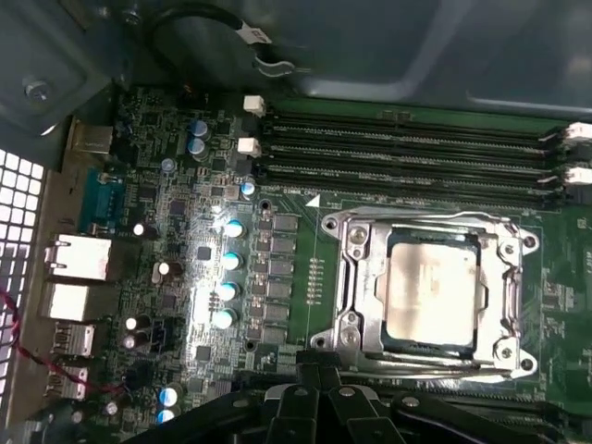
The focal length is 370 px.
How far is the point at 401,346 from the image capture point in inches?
6.57

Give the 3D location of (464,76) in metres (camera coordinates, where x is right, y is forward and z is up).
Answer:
(0.074, 0.158, 0.066)

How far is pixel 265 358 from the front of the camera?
170mm

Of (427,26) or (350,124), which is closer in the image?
(427,26)

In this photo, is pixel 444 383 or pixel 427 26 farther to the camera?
pixel 444 383

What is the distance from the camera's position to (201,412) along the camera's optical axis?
100mm

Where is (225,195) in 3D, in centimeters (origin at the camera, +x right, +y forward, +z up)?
(-3.4, 17.8, 1.5)

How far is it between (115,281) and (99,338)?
26 mm

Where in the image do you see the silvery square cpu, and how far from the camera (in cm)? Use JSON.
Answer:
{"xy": [432, 291], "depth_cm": 16.4}

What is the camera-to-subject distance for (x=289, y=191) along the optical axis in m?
0.179

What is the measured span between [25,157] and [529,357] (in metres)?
0.227

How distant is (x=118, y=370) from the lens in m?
0.165

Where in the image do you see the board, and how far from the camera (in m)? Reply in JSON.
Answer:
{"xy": [177, 231], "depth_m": 0.178}

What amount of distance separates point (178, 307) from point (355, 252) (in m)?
0.088

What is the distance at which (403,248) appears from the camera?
0.167 m

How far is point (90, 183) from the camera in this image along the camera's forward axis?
170 mm

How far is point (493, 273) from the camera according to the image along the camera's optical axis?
0.166 metres

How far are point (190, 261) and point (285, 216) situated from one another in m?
0.051
